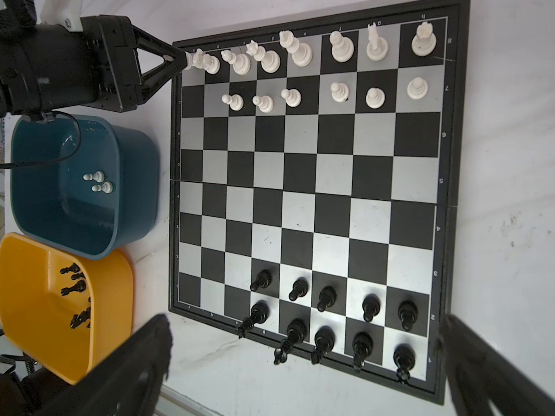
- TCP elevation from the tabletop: 18.9 cm
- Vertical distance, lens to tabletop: 27.4 cm
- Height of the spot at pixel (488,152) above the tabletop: 0.0 cm
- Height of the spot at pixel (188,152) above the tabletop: 2.1 cm
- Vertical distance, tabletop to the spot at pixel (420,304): 2.1 cm
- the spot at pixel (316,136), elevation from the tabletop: 2.1 cm
